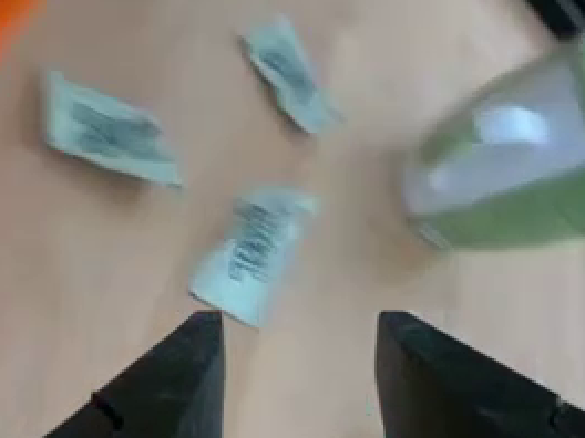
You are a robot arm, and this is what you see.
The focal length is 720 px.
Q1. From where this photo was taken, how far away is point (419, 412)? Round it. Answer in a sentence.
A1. Its depth is about 9 cm.

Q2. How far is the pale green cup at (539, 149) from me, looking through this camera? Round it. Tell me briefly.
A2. Estimated at 31 cm.

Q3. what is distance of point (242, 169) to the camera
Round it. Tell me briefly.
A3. About 30 cm from the camera.

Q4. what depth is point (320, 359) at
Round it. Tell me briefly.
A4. Maybe 30 cm.

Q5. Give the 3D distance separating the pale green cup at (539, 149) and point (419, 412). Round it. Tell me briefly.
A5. Close to 24 cm.

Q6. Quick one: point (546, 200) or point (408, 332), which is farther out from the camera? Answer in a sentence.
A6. Point (546, 200), it's more distant.

